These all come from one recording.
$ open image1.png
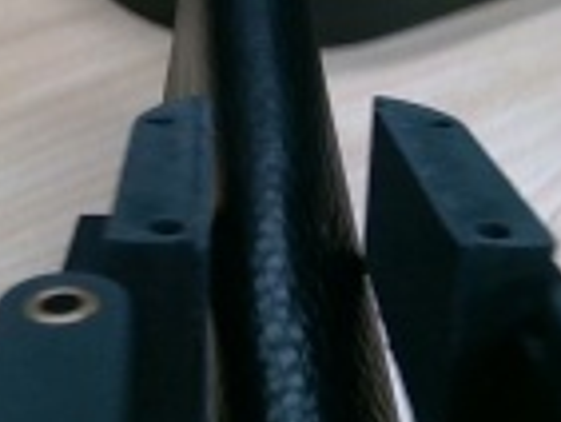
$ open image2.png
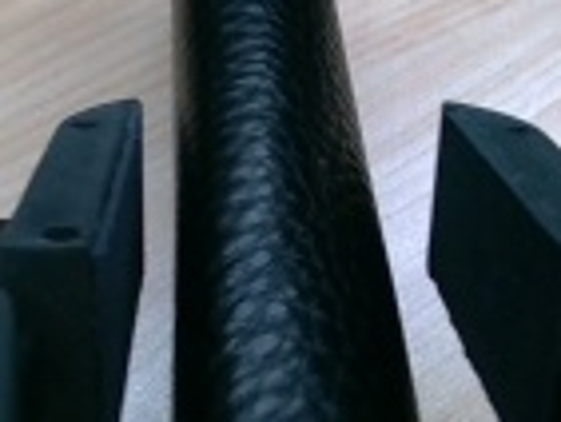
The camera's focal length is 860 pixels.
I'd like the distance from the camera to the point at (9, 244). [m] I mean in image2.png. about 0.073 m
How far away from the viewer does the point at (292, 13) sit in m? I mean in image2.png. about 0.104 m
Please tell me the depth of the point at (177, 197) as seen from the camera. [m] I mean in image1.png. about 0.083 m
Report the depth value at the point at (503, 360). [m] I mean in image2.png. about 0.090 m
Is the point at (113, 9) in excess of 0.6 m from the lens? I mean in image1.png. no
